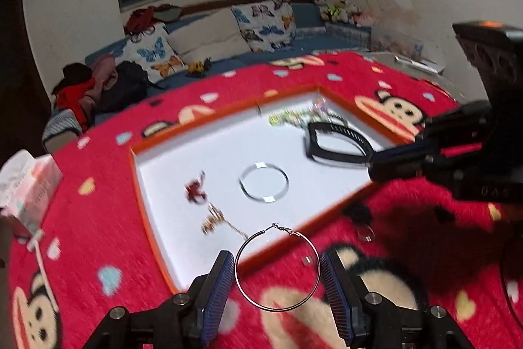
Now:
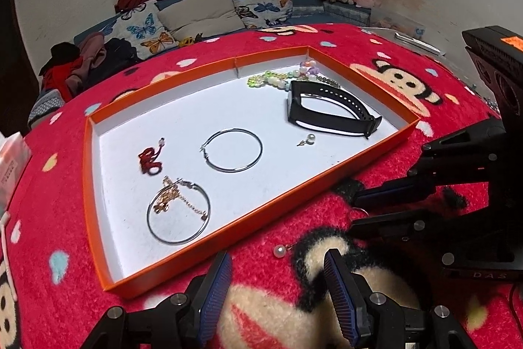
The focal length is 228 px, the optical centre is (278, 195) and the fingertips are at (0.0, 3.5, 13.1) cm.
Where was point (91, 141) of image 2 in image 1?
[135, 170]
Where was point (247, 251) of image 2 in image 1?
[282, 261]
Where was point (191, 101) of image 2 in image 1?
[222, 137]
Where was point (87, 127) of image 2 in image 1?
[131, 158]
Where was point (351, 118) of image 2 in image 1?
[359, 155]
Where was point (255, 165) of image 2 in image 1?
[284, 196]
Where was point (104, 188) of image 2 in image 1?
[153, 212]
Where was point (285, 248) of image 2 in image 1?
[311, 259]
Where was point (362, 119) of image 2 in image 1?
[368, 154]
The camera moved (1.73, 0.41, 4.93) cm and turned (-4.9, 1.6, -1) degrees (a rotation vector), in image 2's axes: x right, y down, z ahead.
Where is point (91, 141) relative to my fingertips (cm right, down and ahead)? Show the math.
Same point in image 1: (135, 170)
Lens distortion: too large to triangulate
Estimated depth ≈ 16.2 cm
Right of the camera ≈ -18.3 cm
Down from the camera ≈ -5.3 cm
Offset = (right, down, depth) − fingertips = (-18.3, -5.3, 16.2) − (0.0, 3.5, 13.1) = (-18.3, -8.8, 3.1) cm
Between the fingers? no
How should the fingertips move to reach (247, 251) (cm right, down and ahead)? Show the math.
Same point in image 1: (282, 261)
Lens distortion: small
Without the rotation = (282, 261) rotated by (4.9, -1.6, 1) degrees = (275, 240)
Disparity in x = 275 − 247 = 28 px
Pixels from centre = 275 − 278 = -3 px
Depth = (focal length × move right − pixels from centre × move ahead) / disparity = (228 × 1.73 − (-3) × 4.93) / 28 = (394.44 − (-14.79)) / 28 = 409.23 / 28 = 14.6 cm
Right of the camera = (x − centre x) × depth / focal length = (247 − 278) × 14.6 / 228 = -2.0 cm
Down from the camera = (y − centre y) × depth / focal length = (251 − 195) × 14.6 / 228 = 3.6 cm
Offset = (right, down, depth) − fingertips = (-2.0, 3.6, 14.6) − (0.0, 3.5, 13.1) = (-2.0, 0.1, 1.5) cm
Between the fingers? maybe
